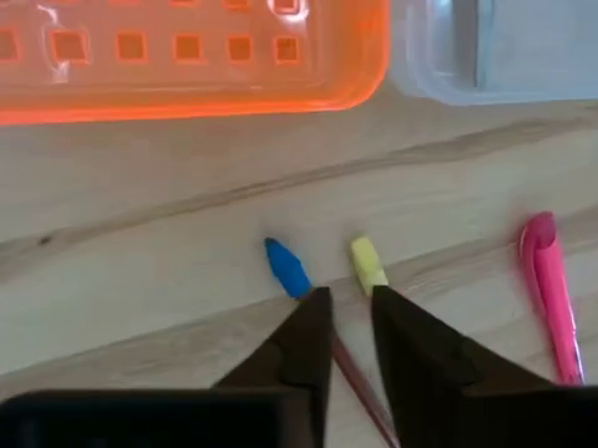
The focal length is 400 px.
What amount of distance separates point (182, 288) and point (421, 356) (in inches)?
4.39

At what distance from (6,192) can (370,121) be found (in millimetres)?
133

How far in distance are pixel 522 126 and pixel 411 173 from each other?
58 millimetres

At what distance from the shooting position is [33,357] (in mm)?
151

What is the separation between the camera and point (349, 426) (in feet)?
0.624

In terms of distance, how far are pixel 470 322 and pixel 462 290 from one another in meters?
0.018

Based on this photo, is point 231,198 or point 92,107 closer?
point 92,107

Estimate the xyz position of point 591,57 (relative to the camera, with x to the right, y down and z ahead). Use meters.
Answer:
(0.133, -0.076, 0.178)

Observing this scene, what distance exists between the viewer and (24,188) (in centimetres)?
13.8

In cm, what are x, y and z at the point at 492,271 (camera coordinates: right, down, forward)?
(9.4, 2.3, 19.1)

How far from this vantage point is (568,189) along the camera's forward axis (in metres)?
0.192

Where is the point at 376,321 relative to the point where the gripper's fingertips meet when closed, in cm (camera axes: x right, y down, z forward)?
(0.5, 0.4, -1.1)

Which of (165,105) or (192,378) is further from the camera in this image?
(192,378)

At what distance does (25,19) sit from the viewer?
128 mm

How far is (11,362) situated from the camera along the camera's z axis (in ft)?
0.489

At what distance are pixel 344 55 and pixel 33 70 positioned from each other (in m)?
0.104

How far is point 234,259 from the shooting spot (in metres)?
0.161

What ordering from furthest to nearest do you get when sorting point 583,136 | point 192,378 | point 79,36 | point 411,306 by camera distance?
point 583,136
point 192,378
point 79,36
point 411,306

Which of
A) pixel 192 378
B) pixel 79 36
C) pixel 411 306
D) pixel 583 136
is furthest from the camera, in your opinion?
pixel 583 136

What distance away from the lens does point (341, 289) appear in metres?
0.174

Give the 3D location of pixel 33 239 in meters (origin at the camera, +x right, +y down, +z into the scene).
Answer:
(-0.093, 0.005, 0.142)

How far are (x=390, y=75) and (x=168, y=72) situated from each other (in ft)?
0.274

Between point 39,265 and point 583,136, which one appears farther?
point 583,136

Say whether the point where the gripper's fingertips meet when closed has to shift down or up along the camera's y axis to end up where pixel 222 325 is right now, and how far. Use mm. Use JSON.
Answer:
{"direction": "down", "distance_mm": 21}

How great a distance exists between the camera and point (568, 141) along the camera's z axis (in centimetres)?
18.6

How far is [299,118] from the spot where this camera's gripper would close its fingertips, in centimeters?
7.7

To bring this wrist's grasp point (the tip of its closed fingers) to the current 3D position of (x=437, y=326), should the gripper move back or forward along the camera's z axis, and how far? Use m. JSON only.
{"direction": "back", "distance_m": 0.031}
